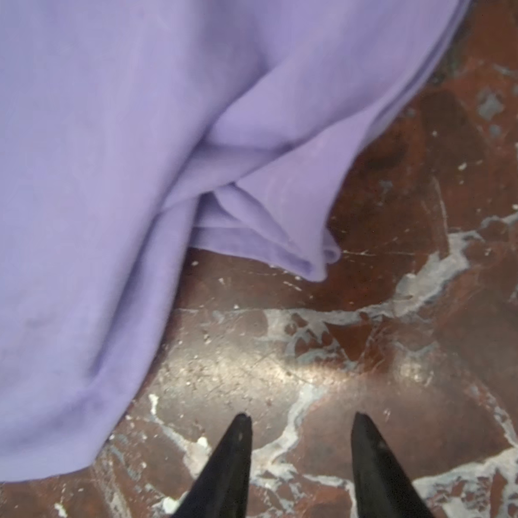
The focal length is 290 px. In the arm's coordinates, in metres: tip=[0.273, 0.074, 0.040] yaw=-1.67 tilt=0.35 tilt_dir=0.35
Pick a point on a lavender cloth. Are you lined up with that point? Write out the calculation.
Lavender cloth: at (108, 134)
Spot straight below the gripper: (307, 373)
Error right in the picture ≈ -0.078 m
Error up in the picture ≈ 0.093 m
Picture right, in the arm's axes = (cos(yaw), sin(yaw)) = (cos(-1.67), sin(-1.67)) = (-0.099, -0.995)
Picture up, in the arm's axes = (-sin(yaw), cos(yaw)) = (0.995, -0.099)
Move = error right × picture right + error up × picture up = -0.078 × (-0.099, -0.995) + 0.093 × (0.995, -0.099) = (0.100, 0.068) m
Goal = tip + move = (0.273, 0.074) + (0.100, 0.068) = (0.373, 0.142) m
Distance to move = √(0.100² + 0.068²) = 0.121 m
Lined up (within 0.02 m)? 0.121 ≥ 0.02, so no
